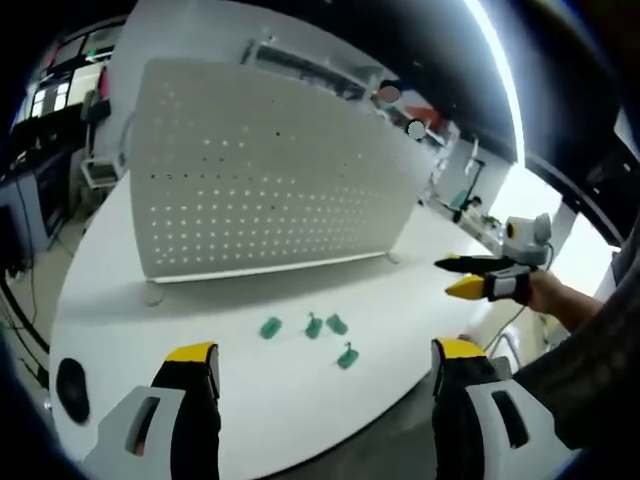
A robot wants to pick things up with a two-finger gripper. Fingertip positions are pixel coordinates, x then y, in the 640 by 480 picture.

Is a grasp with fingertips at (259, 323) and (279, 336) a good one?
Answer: Yes

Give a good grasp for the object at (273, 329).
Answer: [[261, 320], [281, 334]]

